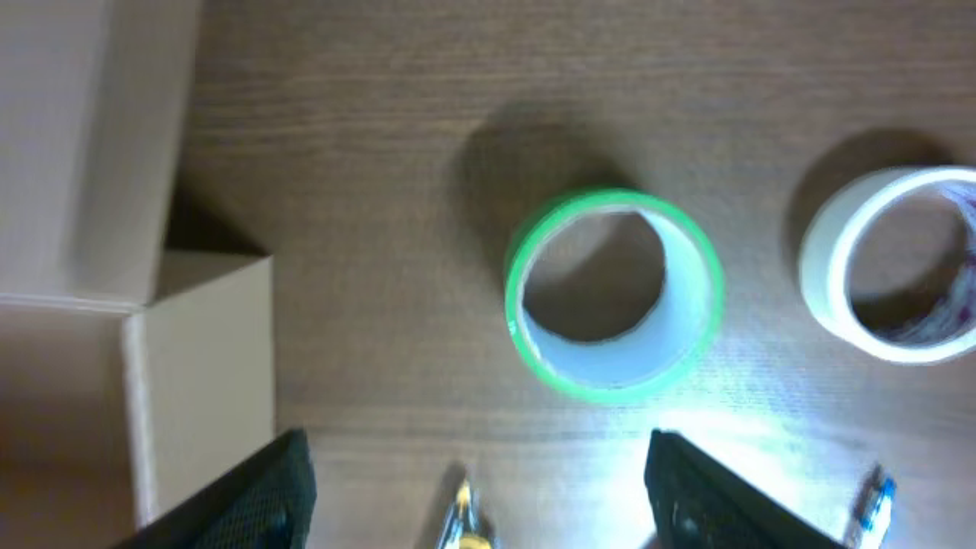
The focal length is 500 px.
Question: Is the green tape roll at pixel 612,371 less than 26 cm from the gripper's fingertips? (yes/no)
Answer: Yes.

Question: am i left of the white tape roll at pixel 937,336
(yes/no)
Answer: Yes.

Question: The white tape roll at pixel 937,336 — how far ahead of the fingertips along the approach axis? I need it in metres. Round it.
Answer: Around 0.13 m to go.

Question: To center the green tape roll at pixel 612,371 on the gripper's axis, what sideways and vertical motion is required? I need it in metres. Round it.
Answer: Shift 0.06 m right and 0.06 m down.

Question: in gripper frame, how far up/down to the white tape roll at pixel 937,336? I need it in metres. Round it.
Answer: It's 0.06 m down in the gripper's frame.

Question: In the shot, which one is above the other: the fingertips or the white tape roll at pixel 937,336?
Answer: In the shot, the white tape roll at pixel 937,336 is above the fingertips.

